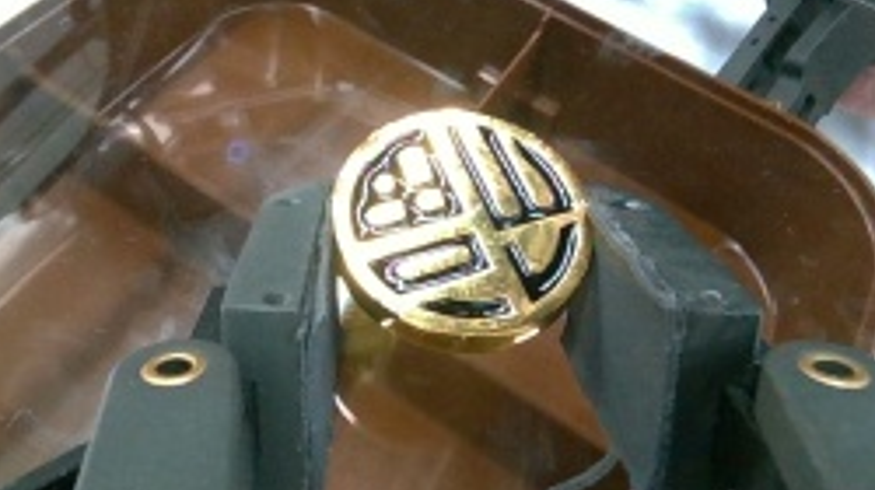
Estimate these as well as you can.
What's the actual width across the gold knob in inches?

1.3

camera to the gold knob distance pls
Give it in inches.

3.8

